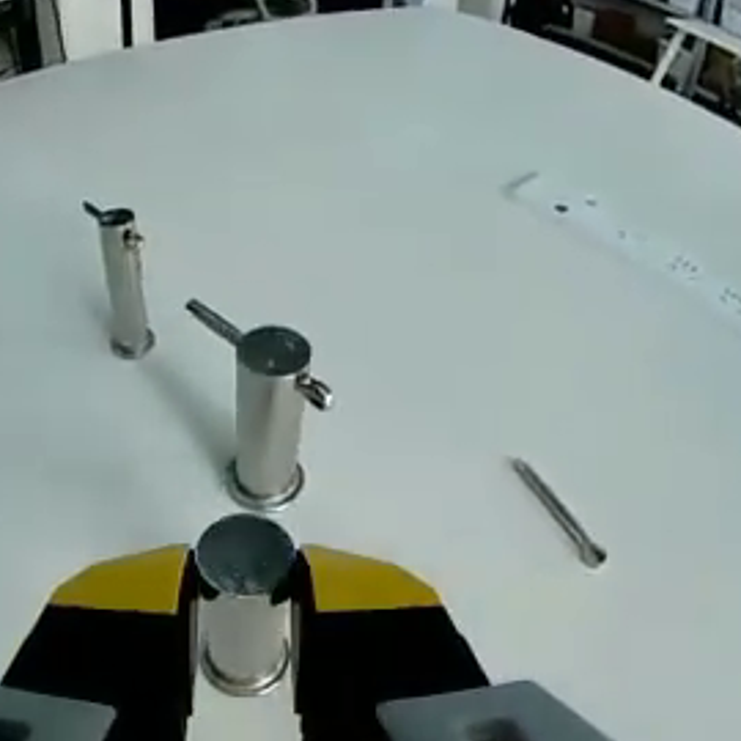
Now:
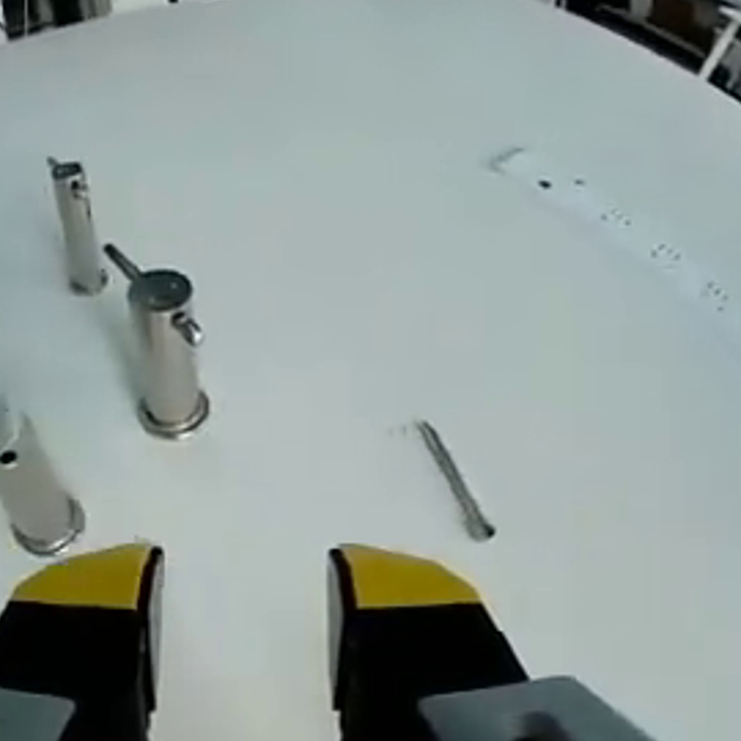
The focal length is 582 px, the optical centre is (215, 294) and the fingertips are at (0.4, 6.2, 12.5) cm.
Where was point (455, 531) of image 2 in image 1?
[564, 559]
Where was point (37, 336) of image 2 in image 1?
[86, 401]
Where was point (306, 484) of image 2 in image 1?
[414, 532]
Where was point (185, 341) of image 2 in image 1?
[310, 406]
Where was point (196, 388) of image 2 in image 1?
[294, 460]
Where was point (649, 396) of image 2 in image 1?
[703, 406]
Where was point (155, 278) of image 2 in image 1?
[266, 337]
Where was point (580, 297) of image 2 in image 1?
[623, 318]
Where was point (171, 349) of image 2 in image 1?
[280, 417]
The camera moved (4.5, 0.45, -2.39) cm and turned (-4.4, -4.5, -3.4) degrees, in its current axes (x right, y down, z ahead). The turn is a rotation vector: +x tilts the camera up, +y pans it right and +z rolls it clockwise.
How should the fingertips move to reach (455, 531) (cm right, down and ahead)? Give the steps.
In image 1: (564, 559)
Lens distortion: too large to triangulate
Estimated depth ≈ 17.7 cm
Right of the camera ≈ 8.3 cm
Down from the camera ≈ 8.2 cm
Offset = (right, down, depth) − fingertips = (8.3, 8.2, 17.7) − (0.4, 6.2, 12.5) = (7.9, 2.0, 5.2) cm
Between the fingers? no
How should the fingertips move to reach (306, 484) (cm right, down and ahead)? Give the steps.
In image 1: (414, 532)
Lens distortion: too large to triangulate
Estimated depth ≈ 19.5 cm
Right of the camera ≈ 3.2 cm
Down from the camera ≈ 6.7 cm
Offset = (right, down, depth) − fingertips = (3.2, 6.7, 19.5) − (0.4, 6.2, 12.5) = (2.8, 0.5, 7.0) cm
Between the fingers? no
